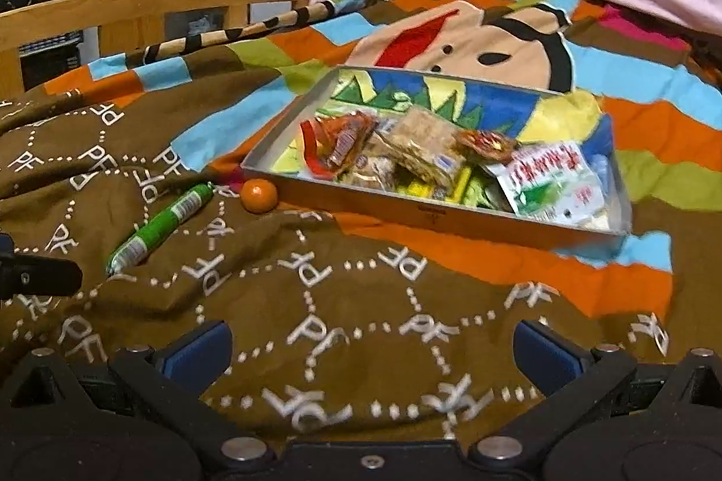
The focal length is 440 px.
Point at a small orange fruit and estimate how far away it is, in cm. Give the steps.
Position in the image: (258, 196)
Edge pixels: (239, 196), (278, 196)
Span in pixels = 278 - 239 = 39 px
Physical span ≈ 3.4 cm
Distance from the camera = focal length · physical span / span in pixels = 440 · 3.4 / 39 = 38.4 cm
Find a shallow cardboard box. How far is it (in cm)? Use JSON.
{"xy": [426, 216], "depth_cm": 35.5}
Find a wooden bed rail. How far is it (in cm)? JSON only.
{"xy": [135, 14], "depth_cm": 56.7}
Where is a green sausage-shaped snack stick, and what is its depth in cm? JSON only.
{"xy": [164, 224], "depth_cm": 30.7}
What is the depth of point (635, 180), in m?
0.401
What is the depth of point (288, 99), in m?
0.526
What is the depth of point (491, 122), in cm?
49.8
